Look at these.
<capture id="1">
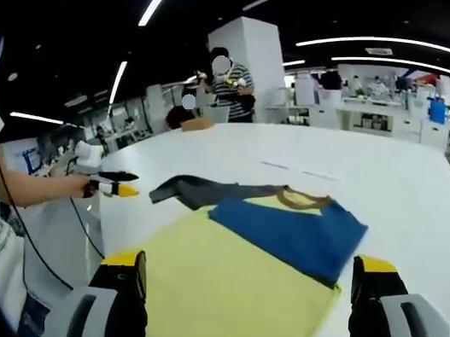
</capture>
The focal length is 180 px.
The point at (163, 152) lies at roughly 1.06 m from the camera.
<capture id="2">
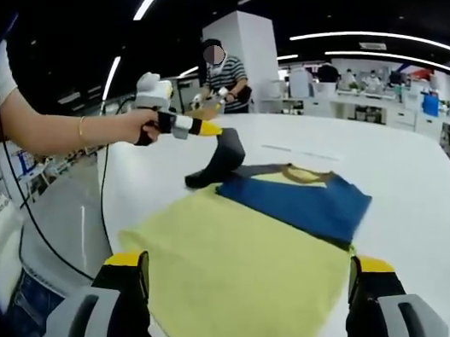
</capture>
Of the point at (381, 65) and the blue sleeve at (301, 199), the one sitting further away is the point at (381, 65).
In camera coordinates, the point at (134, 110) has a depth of 0.30 m.
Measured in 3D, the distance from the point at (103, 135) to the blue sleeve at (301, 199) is 0.38 m.
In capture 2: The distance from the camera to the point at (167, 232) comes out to 0.31 m.
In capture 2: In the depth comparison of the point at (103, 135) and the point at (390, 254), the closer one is the point at (390, 254).
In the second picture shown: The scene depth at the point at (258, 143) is 0.67 m.
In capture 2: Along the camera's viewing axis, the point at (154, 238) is 0.30 m out.
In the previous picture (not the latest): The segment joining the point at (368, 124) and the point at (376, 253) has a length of 4.70 m.
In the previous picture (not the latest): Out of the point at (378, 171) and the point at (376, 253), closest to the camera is the point at (376, 253).
